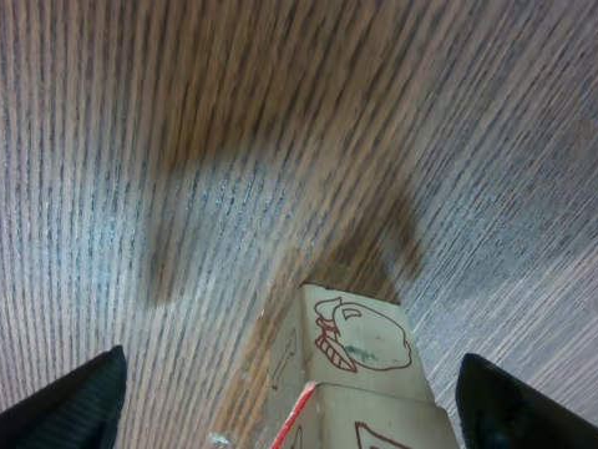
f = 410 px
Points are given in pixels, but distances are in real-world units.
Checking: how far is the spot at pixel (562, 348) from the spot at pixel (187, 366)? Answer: approximately 11.5 centimeters
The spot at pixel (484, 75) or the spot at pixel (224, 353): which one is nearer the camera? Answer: the spot at pixel (484, 75)
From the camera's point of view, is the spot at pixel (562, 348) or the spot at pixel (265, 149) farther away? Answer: the spot at pixel (562, 348)
